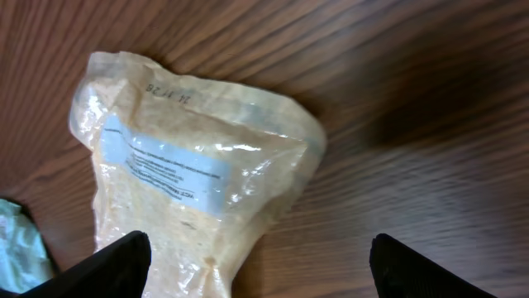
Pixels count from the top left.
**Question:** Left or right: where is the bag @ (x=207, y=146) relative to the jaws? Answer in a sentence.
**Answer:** Compared with the jaws, the bag @ (x=207, y=146) is off to the left.

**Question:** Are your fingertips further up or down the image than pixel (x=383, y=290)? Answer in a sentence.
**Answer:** In the image, the fingertips appear further up.

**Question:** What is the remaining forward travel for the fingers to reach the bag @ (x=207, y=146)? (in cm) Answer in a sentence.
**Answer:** Only counting the approach direction, the bag @ (x=207, y=146) is forward of the fingertip plane by 4.1 centimetres.

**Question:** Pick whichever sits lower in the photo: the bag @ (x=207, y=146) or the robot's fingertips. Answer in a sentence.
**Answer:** The robot's fingertips are lower in the photo.

